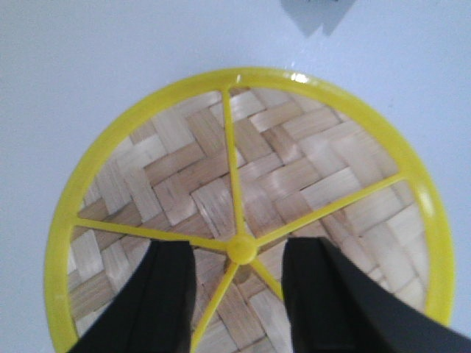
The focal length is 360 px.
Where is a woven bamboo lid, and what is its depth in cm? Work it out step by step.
Position in the image: (305, 172)
Edge pixels: (77, 218), (423, 218)
Size in the image = 423 - 77 = 346 px
Actual size ≈ 18.3 cm
Depth = focal length × actual size / size in the image = 360 × 18.3 / 346 = 19.0 cm
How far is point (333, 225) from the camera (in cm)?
17.7
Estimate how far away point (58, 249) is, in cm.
19.2
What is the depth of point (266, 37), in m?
0.38
